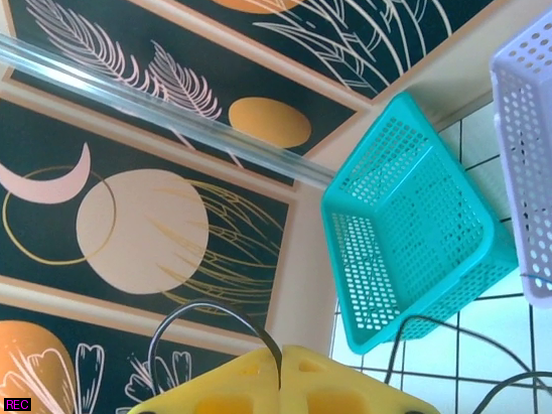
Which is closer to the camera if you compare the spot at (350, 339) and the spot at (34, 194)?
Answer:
the spot at (350, 339)
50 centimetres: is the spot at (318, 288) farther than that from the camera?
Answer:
yes
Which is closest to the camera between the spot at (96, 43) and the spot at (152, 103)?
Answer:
the spot at (96, 43)
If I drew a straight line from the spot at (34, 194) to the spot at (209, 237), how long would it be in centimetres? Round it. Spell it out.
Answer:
thirty-three centimetres
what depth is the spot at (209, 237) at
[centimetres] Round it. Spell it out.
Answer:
eighty-two centimetres
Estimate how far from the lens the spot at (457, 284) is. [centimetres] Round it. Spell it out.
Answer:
forty-two centimetres
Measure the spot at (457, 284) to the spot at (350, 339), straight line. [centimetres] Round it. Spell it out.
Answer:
nineteen centimetres
